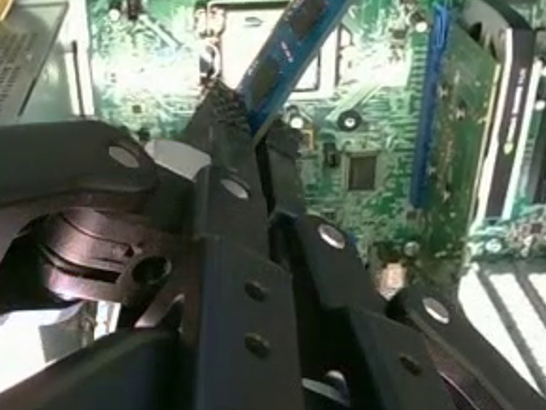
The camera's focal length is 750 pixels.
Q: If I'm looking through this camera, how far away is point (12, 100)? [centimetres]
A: 24.6
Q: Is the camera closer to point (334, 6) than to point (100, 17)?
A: yes
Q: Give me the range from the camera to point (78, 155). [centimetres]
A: 10.5
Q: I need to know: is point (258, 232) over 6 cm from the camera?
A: yes
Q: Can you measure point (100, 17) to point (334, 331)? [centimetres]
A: 26.8
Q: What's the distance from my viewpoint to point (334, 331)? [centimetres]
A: 10.4
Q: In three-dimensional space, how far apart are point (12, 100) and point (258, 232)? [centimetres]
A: 15.9
